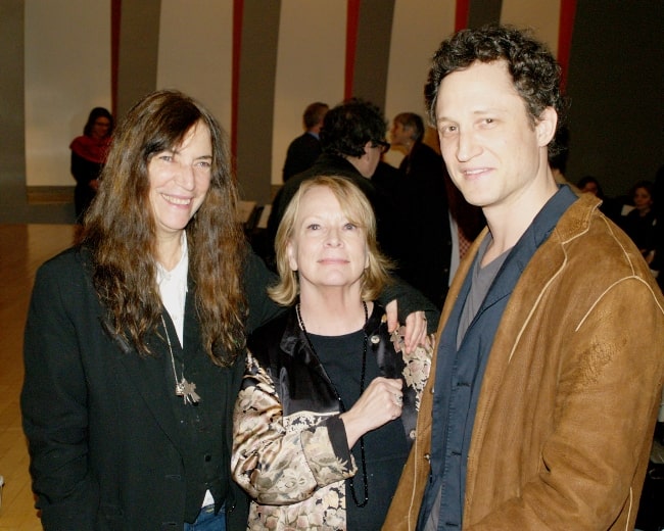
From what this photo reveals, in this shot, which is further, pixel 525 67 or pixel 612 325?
pixel 525 67

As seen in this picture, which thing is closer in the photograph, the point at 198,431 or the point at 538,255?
the point at 538,255

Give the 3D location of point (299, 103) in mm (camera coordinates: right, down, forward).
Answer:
(-539, -2710, 11828)

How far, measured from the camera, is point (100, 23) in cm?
1141

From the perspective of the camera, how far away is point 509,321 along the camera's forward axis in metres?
1.47

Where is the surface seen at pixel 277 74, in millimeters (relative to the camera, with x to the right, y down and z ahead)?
(-904, -3168, 11688)

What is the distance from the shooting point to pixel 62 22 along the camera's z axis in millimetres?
11398

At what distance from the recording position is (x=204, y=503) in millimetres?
2033

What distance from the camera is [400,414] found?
2002 mm

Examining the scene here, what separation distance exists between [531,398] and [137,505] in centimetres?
115

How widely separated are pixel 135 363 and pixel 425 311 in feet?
2.88

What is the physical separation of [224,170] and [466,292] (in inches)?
35.9

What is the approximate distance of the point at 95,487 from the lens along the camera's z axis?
6.36 ft

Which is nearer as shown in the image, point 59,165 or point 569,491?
point 569,491

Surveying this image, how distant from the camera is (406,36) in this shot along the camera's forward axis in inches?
459

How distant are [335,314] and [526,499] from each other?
90cm

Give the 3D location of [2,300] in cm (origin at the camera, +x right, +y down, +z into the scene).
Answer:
(-333, 36, 714)

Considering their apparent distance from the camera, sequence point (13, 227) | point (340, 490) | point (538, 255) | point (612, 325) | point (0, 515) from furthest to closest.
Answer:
point (13, 227) → point (0, 515) → point (340, 490) → point (538, 255) → point (612, 325)

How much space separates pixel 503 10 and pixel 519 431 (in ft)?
37.0

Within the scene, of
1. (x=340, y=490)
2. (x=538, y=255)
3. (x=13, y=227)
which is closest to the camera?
(x=538, y=255)

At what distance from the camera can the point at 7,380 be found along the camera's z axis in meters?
5.14

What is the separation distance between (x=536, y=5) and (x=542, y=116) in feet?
36.2

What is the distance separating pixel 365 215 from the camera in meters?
2.16
